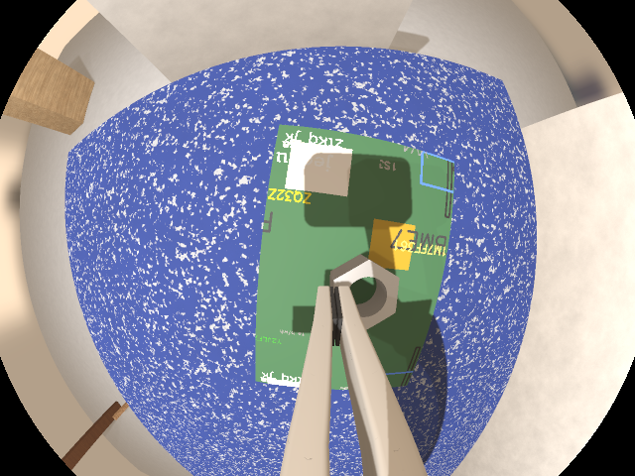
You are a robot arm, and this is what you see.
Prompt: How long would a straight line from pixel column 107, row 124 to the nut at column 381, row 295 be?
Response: Approximately 32.6 cm.

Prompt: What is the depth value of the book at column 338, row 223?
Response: 13.1 cm or so.

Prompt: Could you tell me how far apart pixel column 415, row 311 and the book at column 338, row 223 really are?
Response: They're about 8.7 cm apart.

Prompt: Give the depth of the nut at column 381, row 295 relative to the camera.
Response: 12.4 cm or so.

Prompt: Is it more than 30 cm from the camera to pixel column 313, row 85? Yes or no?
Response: no

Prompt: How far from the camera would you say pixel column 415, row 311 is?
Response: It's 13.8 cm away.

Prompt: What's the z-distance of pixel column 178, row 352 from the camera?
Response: It's roughly 15.2 cm from the lens.

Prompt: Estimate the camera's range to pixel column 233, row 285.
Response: It's roughly 14.9 cm from the lens.

